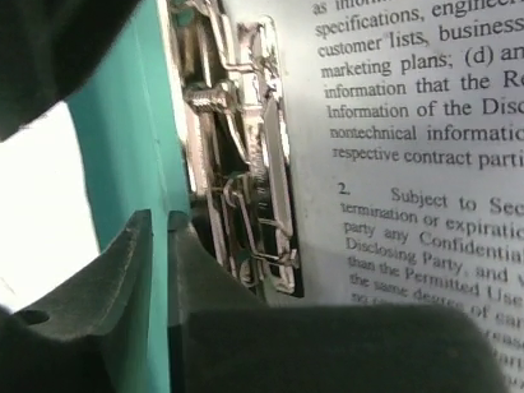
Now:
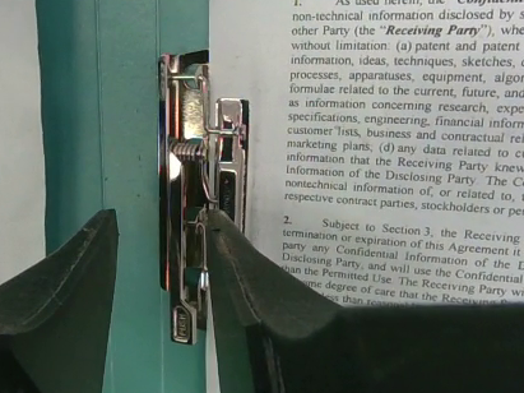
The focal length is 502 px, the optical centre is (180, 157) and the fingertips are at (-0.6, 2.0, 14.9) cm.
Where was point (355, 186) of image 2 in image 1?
[430, 133]
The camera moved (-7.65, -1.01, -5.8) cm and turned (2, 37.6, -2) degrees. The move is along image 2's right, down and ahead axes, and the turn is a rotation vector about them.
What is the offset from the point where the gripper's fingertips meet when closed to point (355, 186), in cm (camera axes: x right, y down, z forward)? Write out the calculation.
Match in image 1: (430, 133)
Lens distortion: small
Without the rotation = (430, 133) rotated by (-2, -37.6, 2) degrees = (82, 155)
Disparity in x = 82 − 355 = -273 px
Pixels from centre = 82 − 180 = -98 px
Depth = (focal length × move right − pixels from centre × move ahead) / disparity = (502 × (-7.65) − (-98) × (-5.8)) / (-273) = (-3840.3 − 568.4) / (-273) = -4408.7 / (-273) = 16.1 cm
Right of the camera = (x − centre x) × depth / focal length = (355 − 180) × 16.1 / 502 = 5.6 cm
Down from the camera = (y − centre y) × depth / focal length = (186 − 157) × 16.1 / 502 = 0.9 cm
Offset = (right, down, depth) − fingertips = (5.6, 0.9, 16.1) − (-0.6, 2.0, 14.9) = (6.2, -1.1, 1.2) cm
Would closing now pinch that exact spot? no
